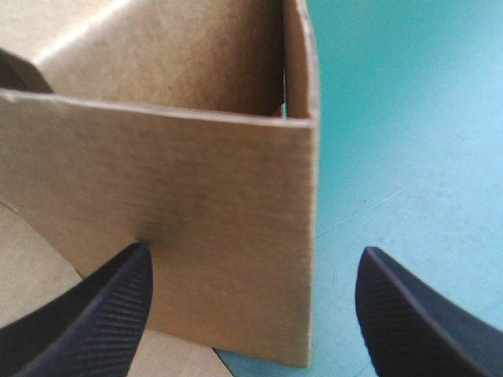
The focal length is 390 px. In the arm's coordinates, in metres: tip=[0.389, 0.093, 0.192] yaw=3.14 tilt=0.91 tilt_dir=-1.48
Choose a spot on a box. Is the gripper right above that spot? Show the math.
Box: pixel (196, 196)
Where the gripper would land: (254, 272)
Offset right in the image ≈ -0.011 m
Offset up in the image ≈ 0.008 m
Image right, in the arm's axes = (cos(yaw), sin(yaw)) = (cos(3.14), sin(3.14)) = (-1.000, 0.002)
Image up, in the arm's axes = (-sin(yaw), cos(yaw)) = (-0.002, -1.000)
Move = offset right × image right + offset up × image up = -0.011 × (-1.000, 0.002) + 0.008 × (-0.002, -1.000) = (0.011, -0.008) m
Target = tip + move = (0.389, 0.093) + (0.011, -0.008) = (0.400, 0.085) m
Distance to move = √(0.011² + (-0.008)²) = 0.014 m
Lined up (within 0.02 m)? 0.014 < 0.02, so yes
